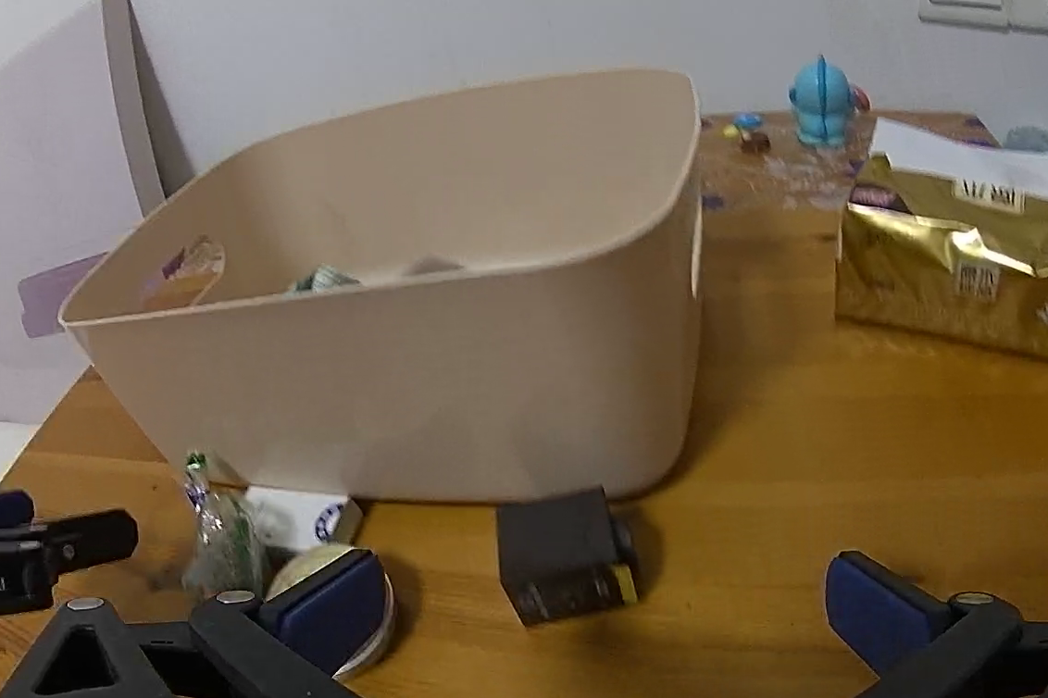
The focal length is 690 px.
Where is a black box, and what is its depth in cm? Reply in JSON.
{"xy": [571, 562], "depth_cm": 21.9}
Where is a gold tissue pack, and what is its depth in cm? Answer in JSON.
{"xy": [965, 266], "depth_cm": 27.7}
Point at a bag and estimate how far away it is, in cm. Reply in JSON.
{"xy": [223, 534], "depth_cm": 23.8}
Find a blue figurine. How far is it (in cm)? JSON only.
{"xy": [821, 104], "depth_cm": 47.8}
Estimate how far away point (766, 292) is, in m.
0.37
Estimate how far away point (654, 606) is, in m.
0.24
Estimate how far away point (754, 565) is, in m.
0.24
